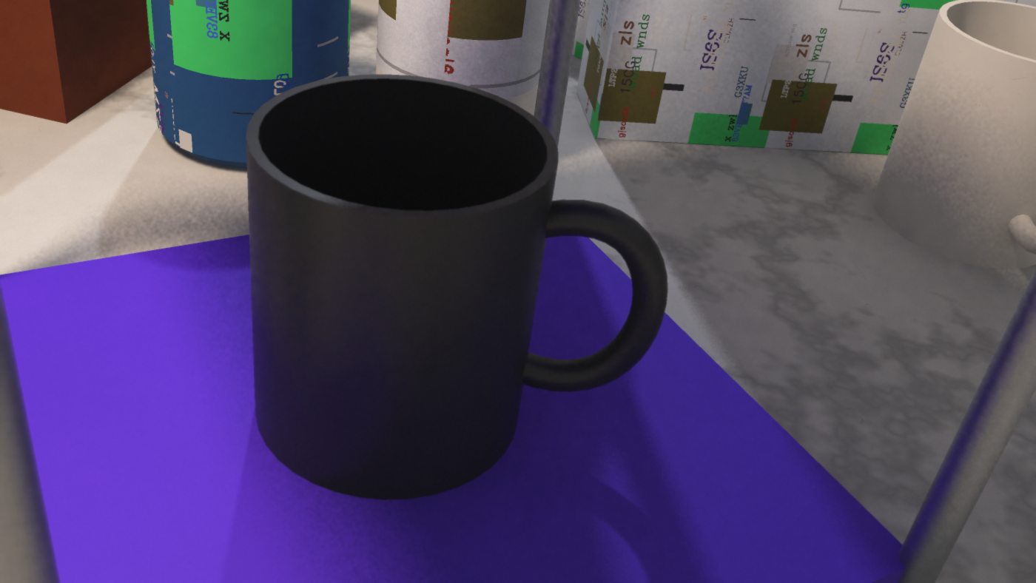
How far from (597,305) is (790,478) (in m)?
0.100

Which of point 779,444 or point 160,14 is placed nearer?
point 779,444

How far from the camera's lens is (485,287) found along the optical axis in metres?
0.261

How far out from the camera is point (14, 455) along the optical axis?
125mm

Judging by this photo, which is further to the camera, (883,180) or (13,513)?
(883,180)

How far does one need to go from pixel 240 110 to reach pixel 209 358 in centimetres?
14.1

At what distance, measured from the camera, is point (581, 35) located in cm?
60.0

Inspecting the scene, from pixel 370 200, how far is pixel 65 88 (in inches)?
8.56

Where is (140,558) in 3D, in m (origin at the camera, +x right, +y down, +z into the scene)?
(-0.097, 0.069, 0.266)

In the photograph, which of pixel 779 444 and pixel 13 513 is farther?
pixel 779 444

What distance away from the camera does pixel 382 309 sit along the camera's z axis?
10.04 inches

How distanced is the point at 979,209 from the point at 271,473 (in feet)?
1.056

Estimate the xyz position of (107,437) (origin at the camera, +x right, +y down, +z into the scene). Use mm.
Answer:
(-119, 42, 299)

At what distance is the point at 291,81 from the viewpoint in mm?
434

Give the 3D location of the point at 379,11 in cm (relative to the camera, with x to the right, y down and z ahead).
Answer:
(-6.1, -12.2, 45.3)

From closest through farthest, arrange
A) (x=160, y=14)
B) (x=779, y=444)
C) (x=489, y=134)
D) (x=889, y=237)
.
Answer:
1. (x=489, y=134)
2. (x=779, y=444)
3. (x=160, y=14)
4. (x=889, y=237)

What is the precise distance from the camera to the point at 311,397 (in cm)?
27.6

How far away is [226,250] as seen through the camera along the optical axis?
15.16 inches

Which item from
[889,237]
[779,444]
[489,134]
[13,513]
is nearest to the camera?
[13,513]

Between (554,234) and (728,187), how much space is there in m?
0.236

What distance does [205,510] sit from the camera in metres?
0.282

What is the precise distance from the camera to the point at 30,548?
0.439 feet
